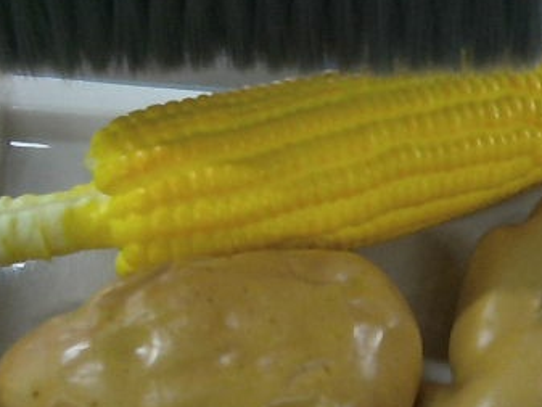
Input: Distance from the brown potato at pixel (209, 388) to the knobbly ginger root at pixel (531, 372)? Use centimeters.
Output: Looks like 7.8 cm.
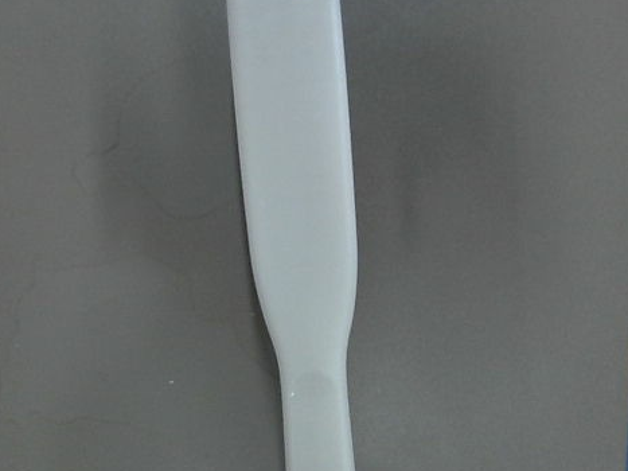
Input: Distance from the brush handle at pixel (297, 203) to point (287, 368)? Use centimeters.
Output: Looks like 6.5 cm.
